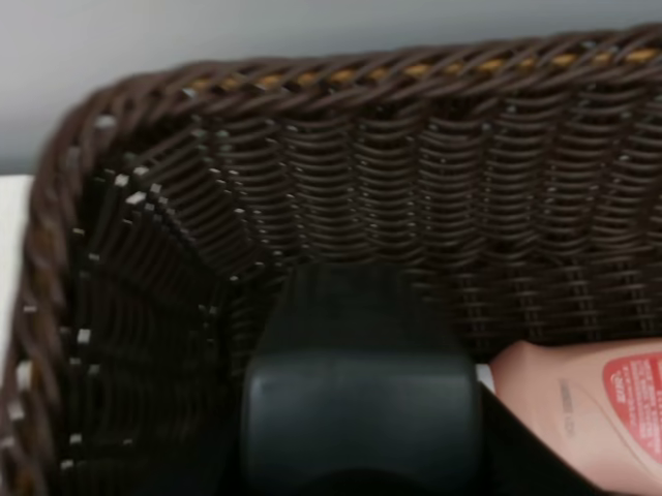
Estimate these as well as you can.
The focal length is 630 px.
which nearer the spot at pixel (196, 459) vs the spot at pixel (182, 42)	The spot at pixel (196, 459)
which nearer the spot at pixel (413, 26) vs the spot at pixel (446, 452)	The spot at pixel (446, 452)
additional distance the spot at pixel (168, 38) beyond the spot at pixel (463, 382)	166 mm
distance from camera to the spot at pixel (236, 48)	256 mm
